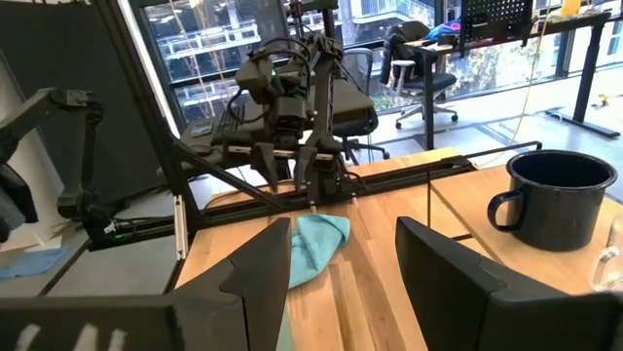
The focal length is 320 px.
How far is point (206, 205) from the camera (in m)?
0.925
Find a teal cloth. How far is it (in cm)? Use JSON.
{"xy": [323, 229], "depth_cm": 68.7}
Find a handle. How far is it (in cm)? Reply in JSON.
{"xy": [511, 195], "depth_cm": 36.9}
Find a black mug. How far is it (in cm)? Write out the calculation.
Location: (561, 179)
Edges: (529, 245), (569, 152)
Span in pixels = sqrt((569 - 529)**2 + (245 - 152)**2) = 101 px
Actual span ~ 12.8 cm
Depth = focal length * actual span / span in pixels = 320 * 12.8 / 101 = 40.6 cm
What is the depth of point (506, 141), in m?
2.970
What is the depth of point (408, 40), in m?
3.333
